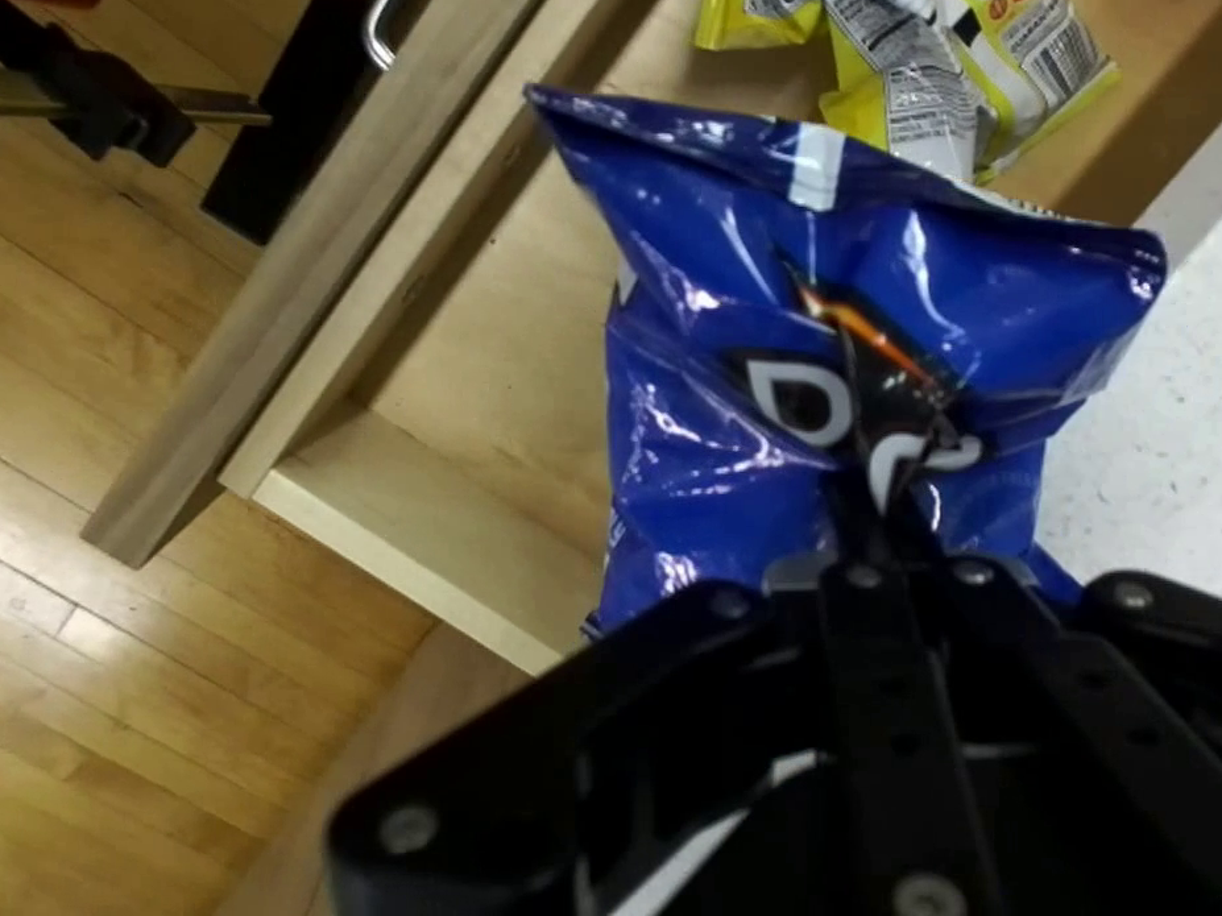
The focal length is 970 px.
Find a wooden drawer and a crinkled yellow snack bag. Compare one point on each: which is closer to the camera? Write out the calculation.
Wooden drawer: at (419, 450), depth ≈ 39.8 cm
Crinkled yellow snack bag: at (759, 11), depth ≈ 32.3 cm
Compare the depths: 32.3 < 39.8
Closer: crinkled yellow snack bag
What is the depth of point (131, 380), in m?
1.117
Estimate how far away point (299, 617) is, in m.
1.232
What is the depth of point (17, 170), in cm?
103.6
